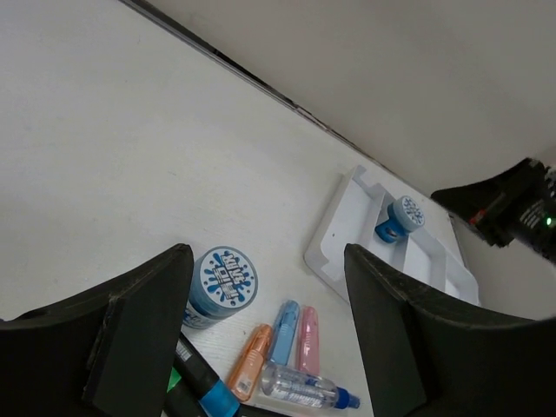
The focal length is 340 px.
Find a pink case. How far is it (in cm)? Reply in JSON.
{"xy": [307, 364], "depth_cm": 39.6}
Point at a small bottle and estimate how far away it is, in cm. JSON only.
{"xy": [287, 384], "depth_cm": 35.4}
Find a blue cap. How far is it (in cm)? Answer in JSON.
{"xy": [346, 400], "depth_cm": 38.4}
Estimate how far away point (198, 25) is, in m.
0.584
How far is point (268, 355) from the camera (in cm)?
37.1
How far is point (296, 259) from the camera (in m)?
0.479
